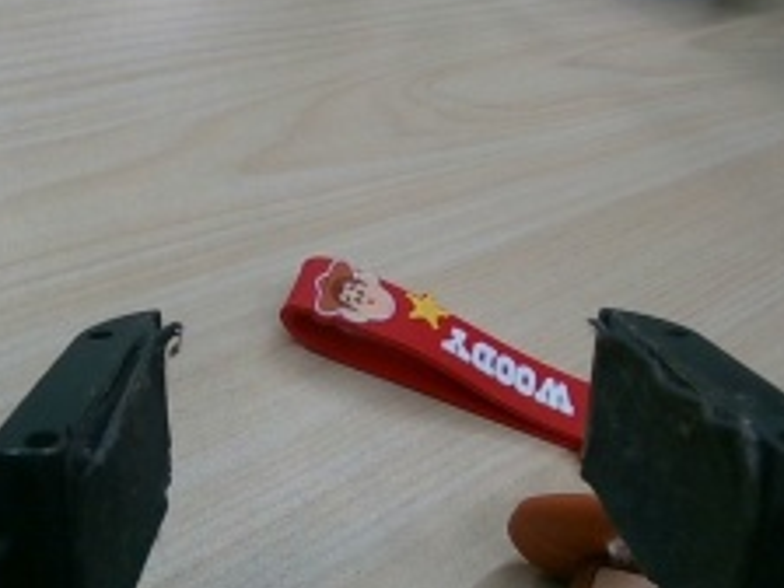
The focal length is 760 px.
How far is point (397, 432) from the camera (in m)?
0.156
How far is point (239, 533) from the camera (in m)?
0.134
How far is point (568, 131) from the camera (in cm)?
25.8
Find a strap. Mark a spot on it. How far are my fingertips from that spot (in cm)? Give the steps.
Where the fingertips would meet: pixel (383, 358), depth ~ 11.4 cm
Strap: pixel (435, 351), depth ~ 15.6 cm
Ahead = object depth - fingertip depth = 15.6 - 11.4 = 4.2 cm
Right of the fingertips ~ 1.4 cm
Down from the fingertips ~ 0.1 cm
Total distance = sqrt(ahead**2 + right**2 + down**2) = sqrt(4.2**2 + 1.4**2 + 0.1**2) = 4.4 cm
